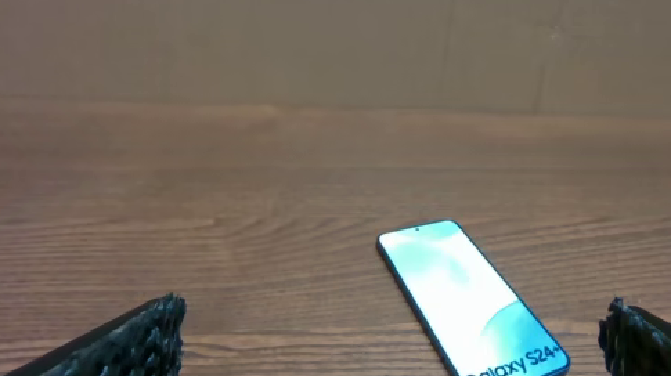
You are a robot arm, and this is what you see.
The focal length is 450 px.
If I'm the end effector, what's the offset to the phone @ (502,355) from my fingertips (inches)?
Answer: Head 2.6 inches right, 6.2 inches down and 5.0 inches forward.
